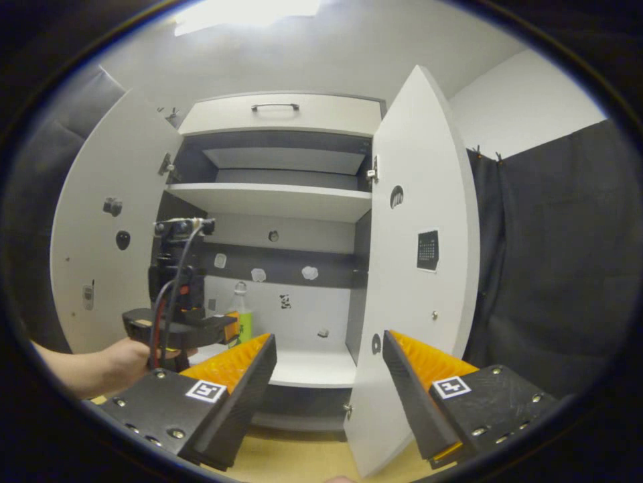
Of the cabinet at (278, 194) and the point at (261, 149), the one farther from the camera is the point at (261, 149).
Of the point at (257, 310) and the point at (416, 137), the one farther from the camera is the point at (257, 310).
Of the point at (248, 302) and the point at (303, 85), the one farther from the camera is the point at (303, 85).
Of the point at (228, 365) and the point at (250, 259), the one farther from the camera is the point at (250, 259).
